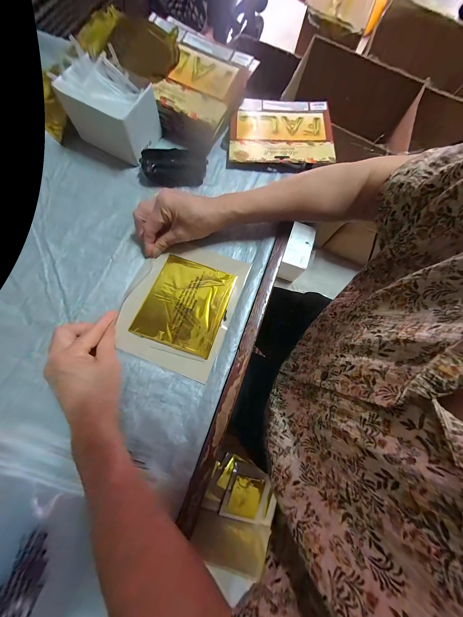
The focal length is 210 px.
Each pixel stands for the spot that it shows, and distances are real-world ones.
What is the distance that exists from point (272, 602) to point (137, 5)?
1.32 metres

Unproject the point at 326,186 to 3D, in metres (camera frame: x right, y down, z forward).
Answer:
(0.131, -0.168, 0.292)

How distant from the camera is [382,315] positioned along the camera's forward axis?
23.7cm

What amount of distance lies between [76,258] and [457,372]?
463mm

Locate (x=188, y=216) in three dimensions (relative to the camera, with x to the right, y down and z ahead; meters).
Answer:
(-0.061, -0.130, 0.301)

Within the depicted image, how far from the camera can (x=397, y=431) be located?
175mm

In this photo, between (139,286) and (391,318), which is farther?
(139,286)

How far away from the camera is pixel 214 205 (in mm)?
307

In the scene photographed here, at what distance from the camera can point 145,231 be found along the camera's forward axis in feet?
1.04

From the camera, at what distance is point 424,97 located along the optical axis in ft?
2.63

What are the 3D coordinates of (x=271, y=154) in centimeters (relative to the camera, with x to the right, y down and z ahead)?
(7.4, -28.5, 39.3)

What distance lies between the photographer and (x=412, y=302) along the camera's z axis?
217mm

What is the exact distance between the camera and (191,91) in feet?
1.21

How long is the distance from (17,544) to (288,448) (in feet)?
1.07

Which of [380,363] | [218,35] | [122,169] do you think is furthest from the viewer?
[218,35]

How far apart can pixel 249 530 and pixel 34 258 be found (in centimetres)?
104.3

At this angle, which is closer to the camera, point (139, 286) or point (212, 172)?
point (139, 286)

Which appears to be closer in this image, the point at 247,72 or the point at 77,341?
the point at 77,341

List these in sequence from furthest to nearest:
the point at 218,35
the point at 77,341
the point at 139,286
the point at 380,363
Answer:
the point at 218,35
the point at 139,286
the point at 77,341
the point at 380,363

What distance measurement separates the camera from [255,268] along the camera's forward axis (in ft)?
1.15

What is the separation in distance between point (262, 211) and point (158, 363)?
26.9 cm

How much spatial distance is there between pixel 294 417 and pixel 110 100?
0.54 m

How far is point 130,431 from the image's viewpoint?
280 mm
